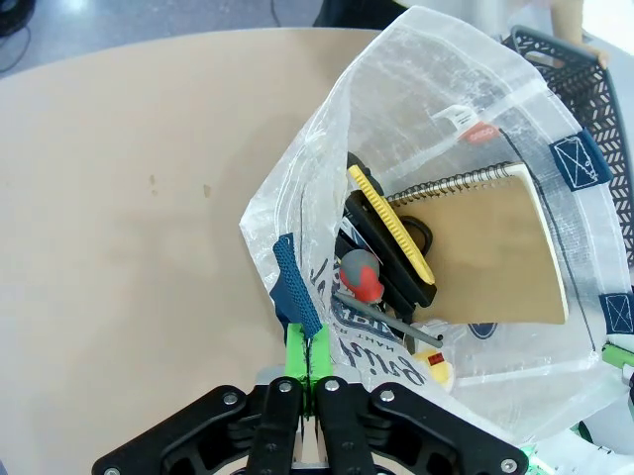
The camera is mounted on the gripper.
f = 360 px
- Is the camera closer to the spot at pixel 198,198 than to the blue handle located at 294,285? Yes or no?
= no
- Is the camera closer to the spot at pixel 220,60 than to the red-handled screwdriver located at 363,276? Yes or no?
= no
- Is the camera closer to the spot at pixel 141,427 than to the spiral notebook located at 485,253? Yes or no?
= no
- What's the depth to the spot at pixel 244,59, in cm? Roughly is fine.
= 36
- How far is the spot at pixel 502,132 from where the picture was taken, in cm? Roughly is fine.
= 20
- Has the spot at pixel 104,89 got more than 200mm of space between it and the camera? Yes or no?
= yes
